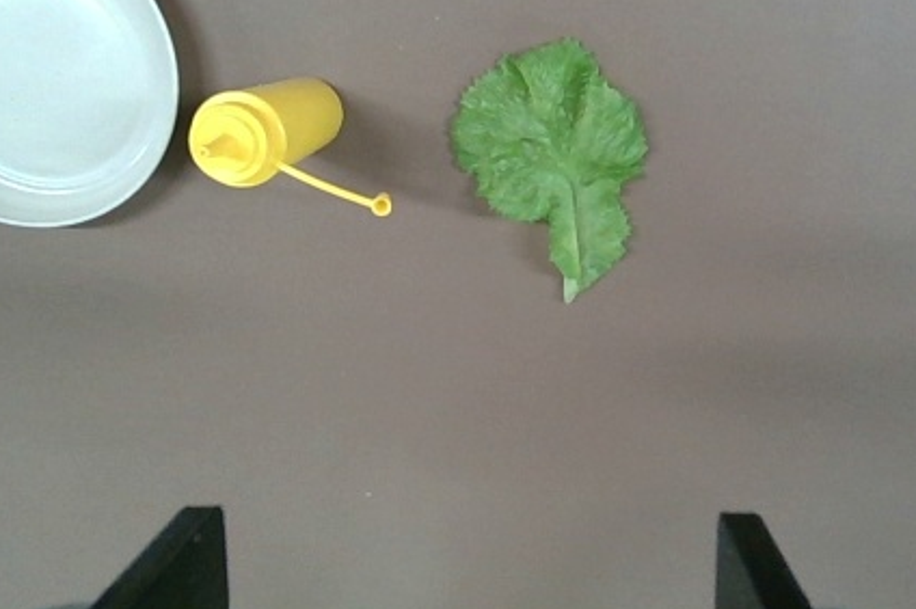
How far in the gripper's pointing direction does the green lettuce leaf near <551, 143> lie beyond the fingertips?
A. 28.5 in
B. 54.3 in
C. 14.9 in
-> C
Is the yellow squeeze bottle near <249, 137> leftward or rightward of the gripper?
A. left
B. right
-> A
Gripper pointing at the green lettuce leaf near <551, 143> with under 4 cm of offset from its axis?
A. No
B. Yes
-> A
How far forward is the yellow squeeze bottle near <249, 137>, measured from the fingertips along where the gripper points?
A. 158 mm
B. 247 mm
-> B
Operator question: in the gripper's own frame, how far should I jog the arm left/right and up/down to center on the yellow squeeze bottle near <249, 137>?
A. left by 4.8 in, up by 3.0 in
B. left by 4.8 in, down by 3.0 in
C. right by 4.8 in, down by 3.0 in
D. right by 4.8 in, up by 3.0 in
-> A
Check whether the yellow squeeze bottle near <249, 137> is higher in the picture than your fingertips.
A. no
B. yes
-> B
